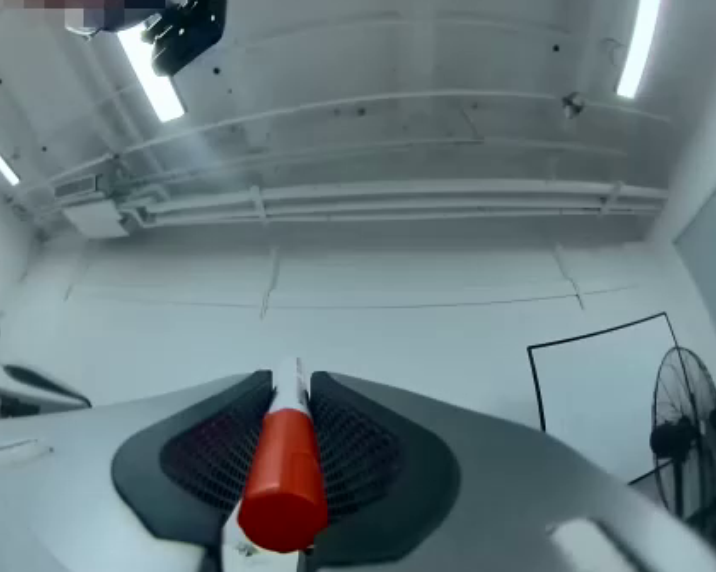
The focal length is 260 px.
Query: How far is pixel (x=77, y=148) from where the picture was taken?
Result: 1474 millimetres
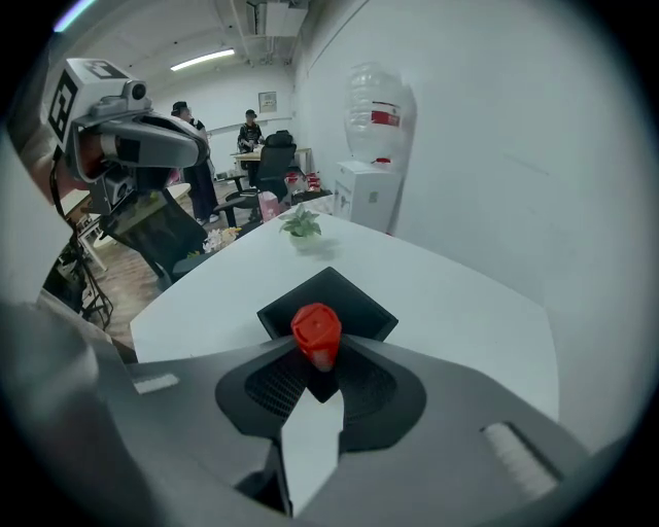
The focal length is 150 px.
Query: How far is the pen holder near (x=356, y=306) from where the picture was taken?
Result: 154 millimetres
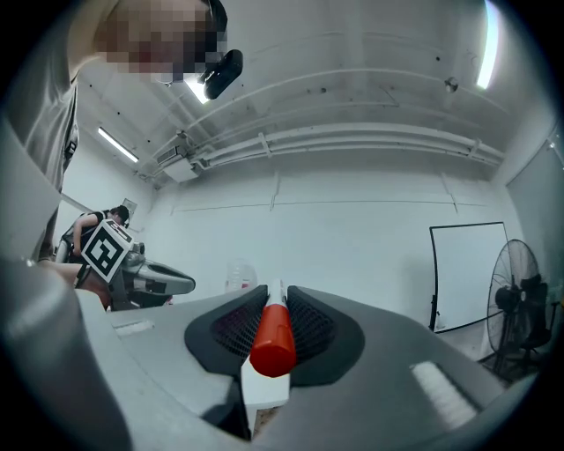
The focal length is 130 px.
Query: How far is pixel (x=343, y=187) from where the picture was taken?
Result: 1496 millimetres
